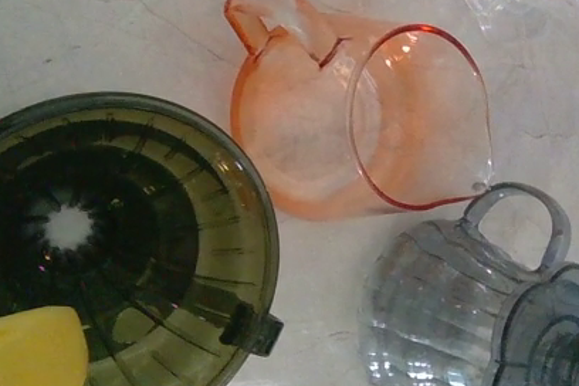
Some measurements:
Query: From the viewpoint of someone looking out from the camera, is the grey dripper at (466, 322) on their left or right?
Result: Right.
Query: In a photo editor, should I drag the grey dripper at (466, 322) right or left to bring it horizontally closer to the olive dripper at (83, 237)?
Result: Left.
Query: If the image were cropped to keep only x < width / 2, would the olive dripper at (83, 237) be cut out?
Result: No.
